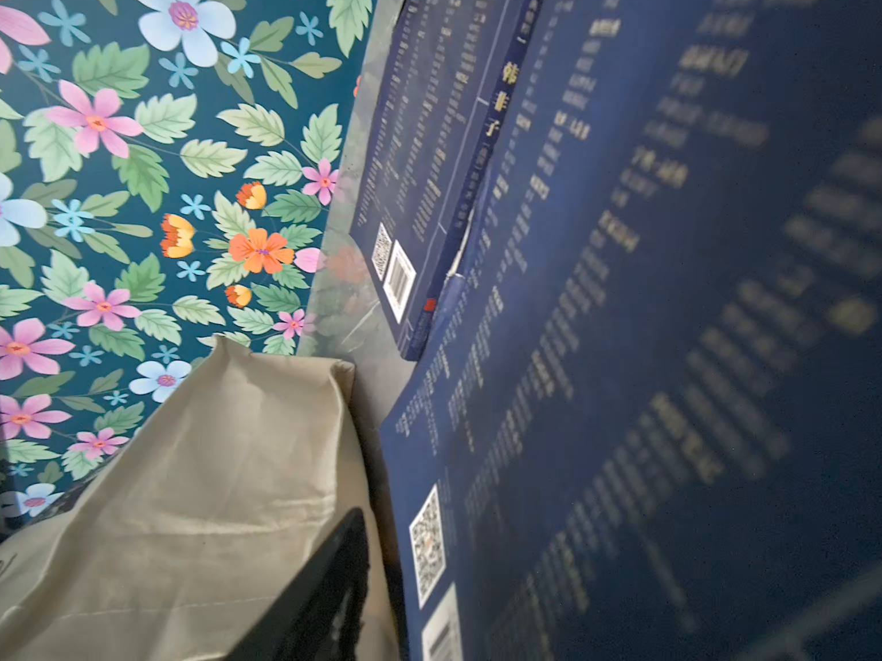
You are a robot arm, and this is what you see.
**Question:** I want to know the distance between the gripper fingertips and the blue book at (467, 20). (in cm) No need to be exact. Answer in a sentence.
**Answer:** The gap is 16 cm.

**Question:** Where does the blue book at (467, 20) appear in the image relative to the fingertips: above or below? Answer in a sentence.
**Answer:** The blue book at (467, 20) appears above the fingertips in the image.

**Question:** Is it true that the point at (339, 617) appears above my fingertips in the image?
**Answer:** No.

